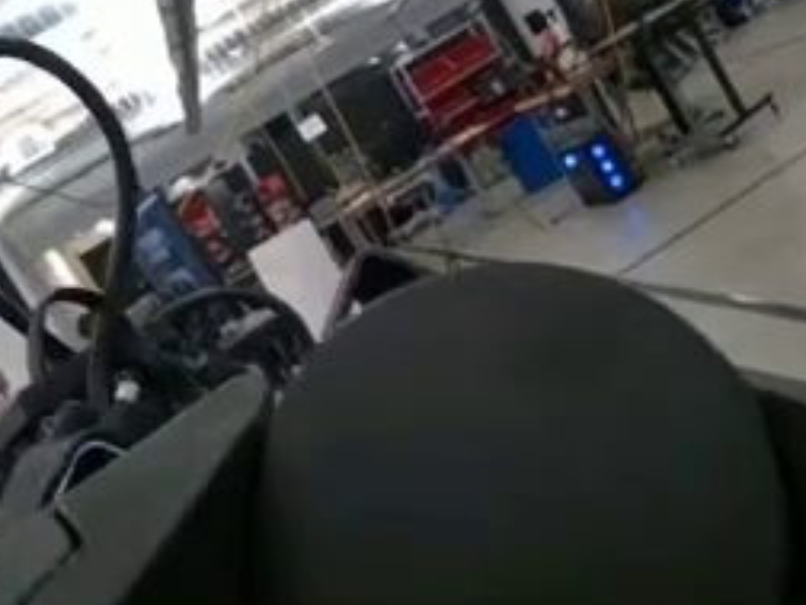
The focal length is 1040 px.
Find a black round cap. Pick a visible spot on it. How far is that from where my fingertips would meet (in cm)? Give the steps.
Where the fingertips would meet: at (509, 417), depth: about 10.9 cm
Black round cap: at (522, 555), depth: about 8.3 cm
Forward = object depth - fingertip depth = 8.3 - 10.9 = -2.6 cm
Right of the fingertips: about -0.1 cm
Down from the fingertips: about 0.7 cm
Distance = sqrt(forward^2 + right^2 + down^2) = sqrt((-2.6)^2 + (-0.1)^2 + 0.7^2) = 2.7 cm
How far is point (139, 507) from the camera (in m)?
0.073
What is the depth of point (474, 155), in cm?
597.0
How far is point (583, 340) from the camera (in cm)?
8.8
